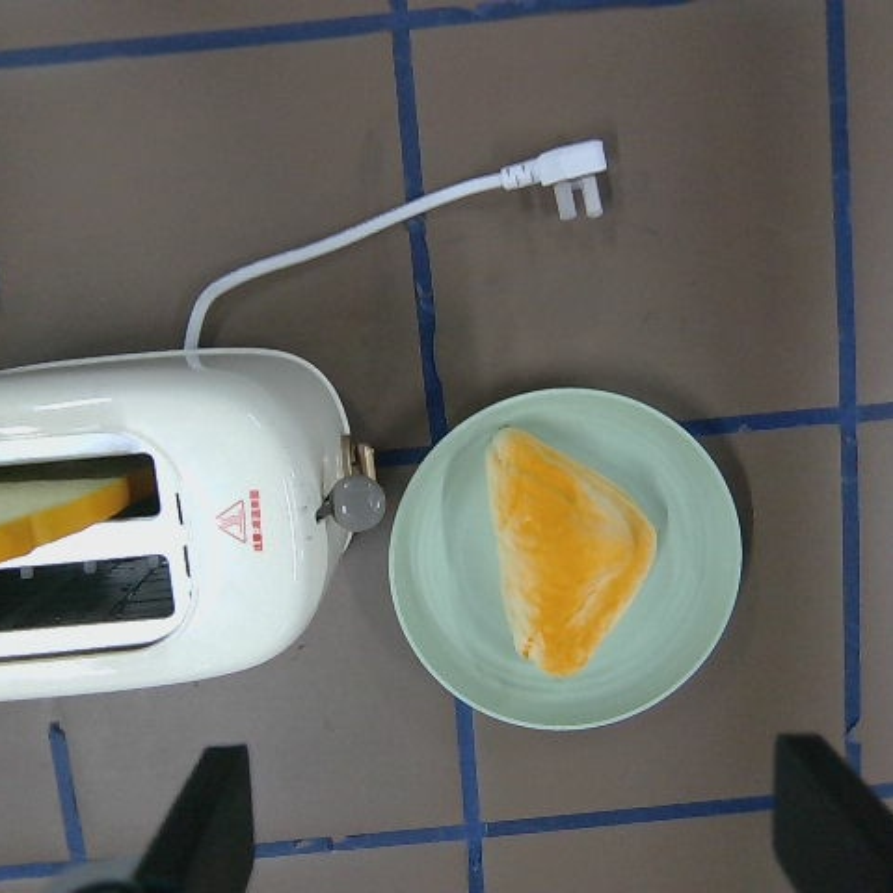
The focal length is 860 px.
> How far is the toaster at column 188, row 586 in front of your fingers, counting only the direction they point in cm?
18.8 centimetres
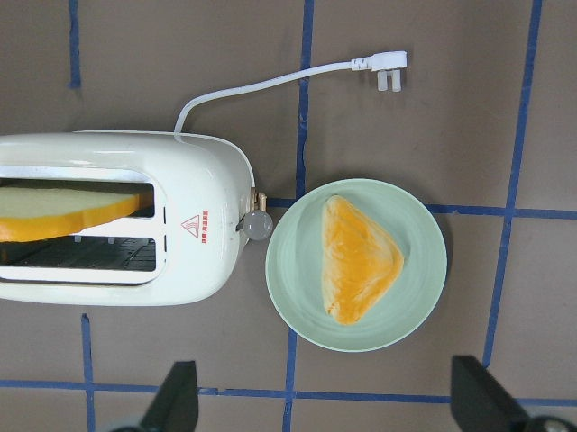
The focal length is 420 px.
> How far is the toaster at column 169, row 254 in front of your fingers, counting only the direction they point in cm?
15.8 centimetres
